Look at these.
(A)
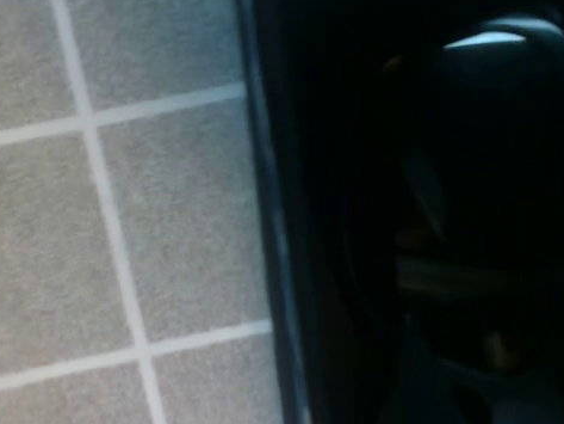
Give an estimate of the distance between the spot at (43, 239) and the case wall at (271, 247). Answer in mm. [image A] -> 46 mm
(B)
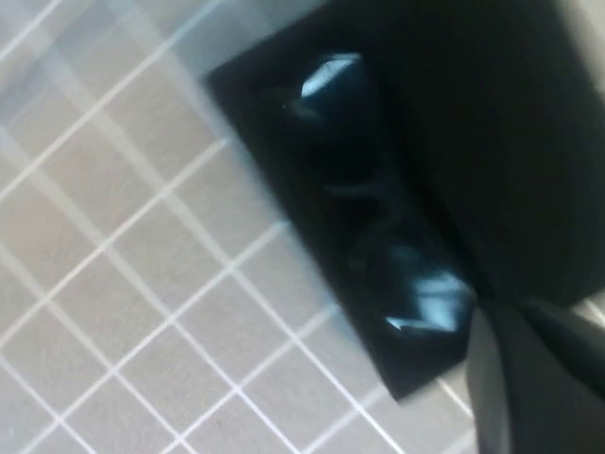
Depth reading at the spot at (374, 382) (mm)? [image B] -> 285 mm
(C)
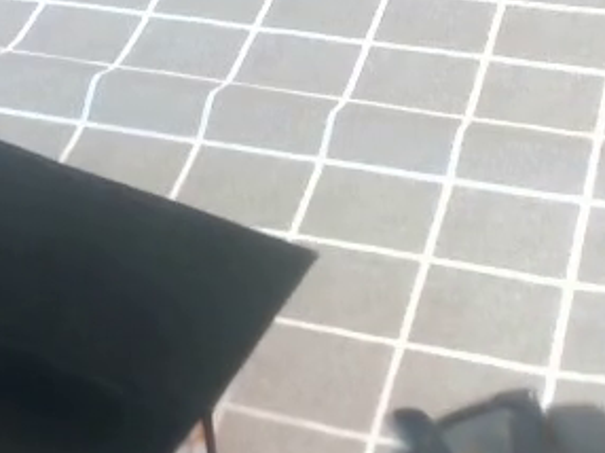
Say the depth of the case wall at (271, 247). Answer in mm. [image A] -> 145 mm
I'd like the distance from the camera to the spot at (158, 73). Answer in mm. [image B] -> 265 mm
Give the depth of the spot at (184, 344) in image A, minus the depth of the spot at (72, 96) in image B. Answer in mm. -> -121 mm
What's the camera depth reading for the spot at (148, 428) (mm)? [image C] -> 343 mm
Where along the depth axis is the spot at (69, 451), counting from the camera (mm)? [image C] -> 337 mm
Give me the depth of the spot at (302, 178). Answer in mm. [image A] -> 141 mm
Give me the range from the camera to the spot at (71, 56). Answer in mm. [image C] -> 531 mm
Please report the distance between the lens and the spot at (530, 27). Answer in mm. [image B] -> 228 mm
